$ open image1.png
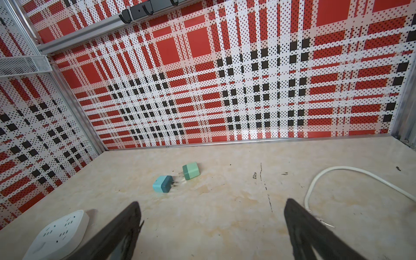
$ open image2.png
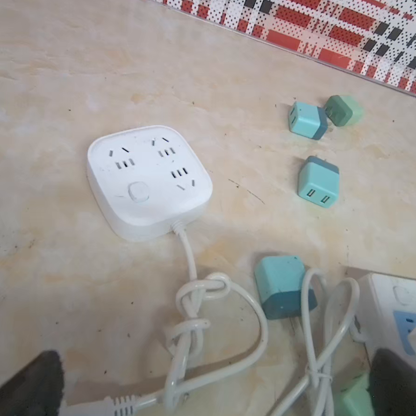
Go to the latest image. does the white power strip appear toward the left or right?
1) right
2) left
1
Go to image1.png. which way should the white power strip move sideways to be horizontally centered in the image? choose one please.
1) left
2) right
2
